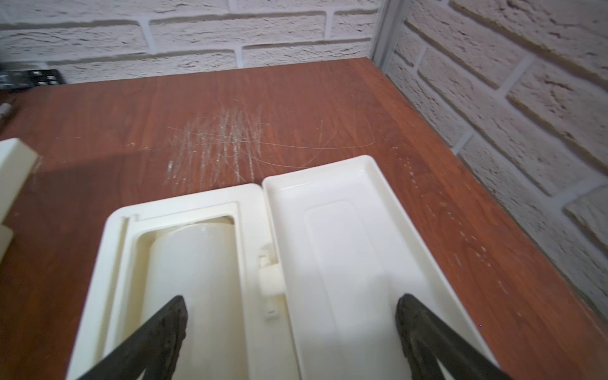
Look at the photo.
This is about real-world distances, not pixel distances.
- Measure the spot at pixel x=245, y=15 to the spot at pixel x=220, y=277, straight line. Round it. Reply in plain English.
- 38 centimeters or so.
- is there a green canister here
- no
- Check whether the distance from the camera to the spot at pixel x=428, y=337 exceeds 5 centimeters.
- yes
